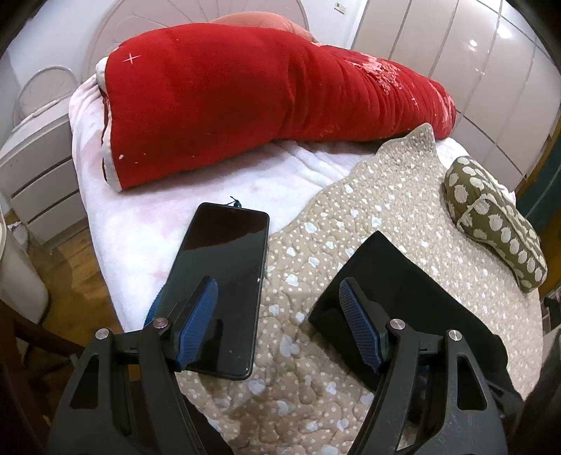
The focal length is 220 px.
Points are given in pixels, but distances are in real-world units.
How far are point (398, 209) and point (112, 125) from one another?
380mm

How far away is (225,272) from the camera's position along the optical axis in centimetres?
16.9

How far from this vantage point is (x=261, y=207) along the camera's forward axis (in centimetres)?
24.1

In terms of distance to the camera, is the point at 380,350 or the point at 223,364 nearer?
the point at 380,350

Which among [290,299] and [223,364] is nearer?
[223,364]

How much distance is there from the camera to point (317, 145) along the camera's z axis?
0.36 m

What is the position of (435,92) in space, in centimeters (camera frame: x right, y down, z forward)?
(52.4, -45.7, 46.5)

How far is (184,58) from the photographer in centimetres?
14.0

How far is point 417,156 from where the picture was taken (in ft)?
1.46

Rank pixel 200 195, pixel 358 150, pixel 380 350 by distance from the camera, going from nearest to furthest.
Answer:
1. pixel 380 350
2. pixel 200 195
3. pixel 358 150

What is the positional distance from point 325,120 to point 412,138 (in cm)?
30.5

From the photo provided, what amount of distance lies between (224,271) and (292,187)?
0.15 meters

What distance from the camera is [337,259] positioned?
215 mm

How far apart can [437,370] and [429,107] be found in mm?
644

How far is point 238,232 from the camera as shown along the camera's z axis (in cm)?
19.9

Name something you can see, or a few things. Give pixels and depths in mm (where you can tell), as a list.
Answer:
- phone (221, 287)
- dotted beige quilt (386, 196): 311 mm

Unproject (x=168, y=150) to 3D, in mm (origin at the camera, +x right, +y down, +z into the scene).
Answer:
(-107, -77, 183)

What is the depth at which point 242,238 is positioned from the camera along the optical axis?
195 millimetres
